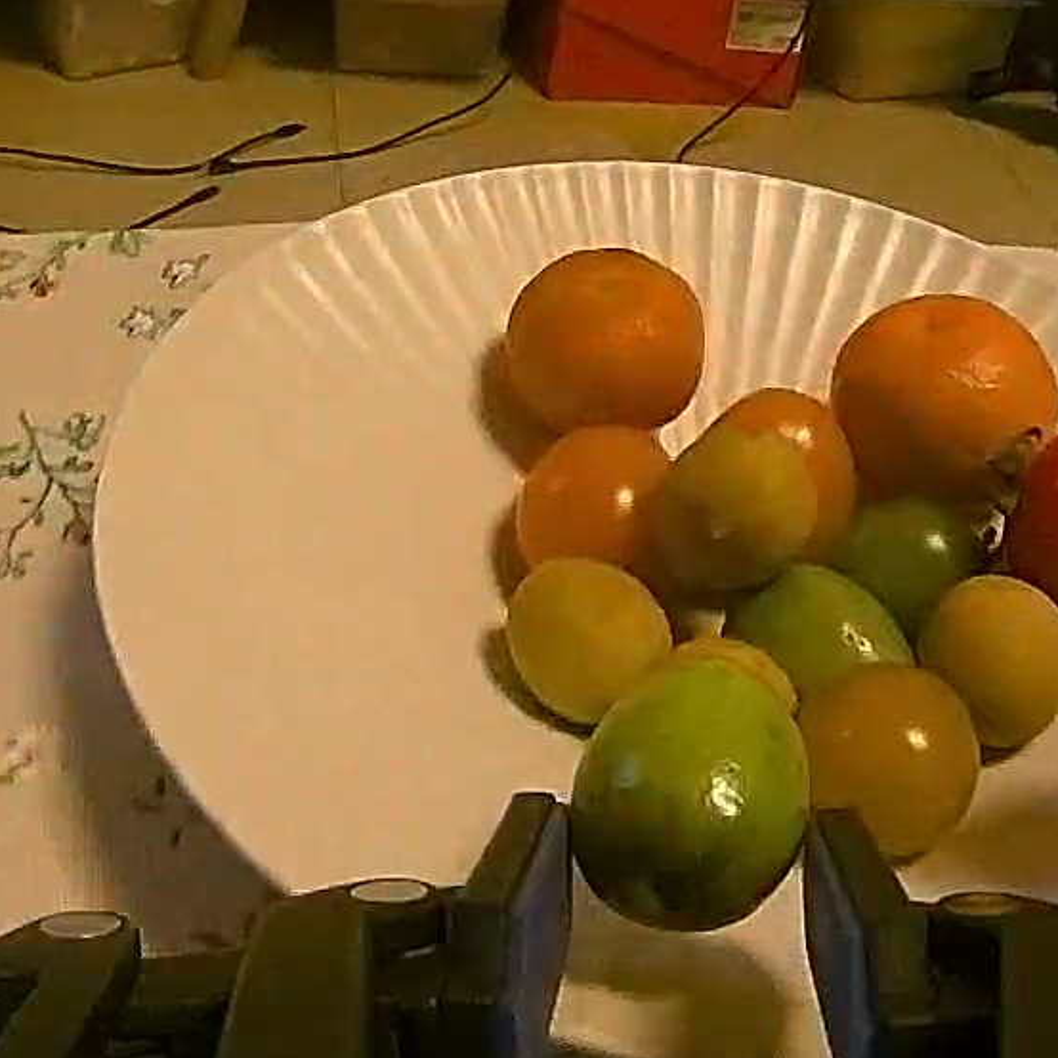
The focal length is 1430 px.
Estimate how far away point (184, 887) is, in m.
0.20
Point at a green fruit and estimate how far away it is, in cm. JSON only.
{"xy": [694, 818], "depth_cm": 14.8}
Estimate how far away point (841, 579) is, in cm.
23.5
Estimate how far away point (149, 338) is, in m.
0.29
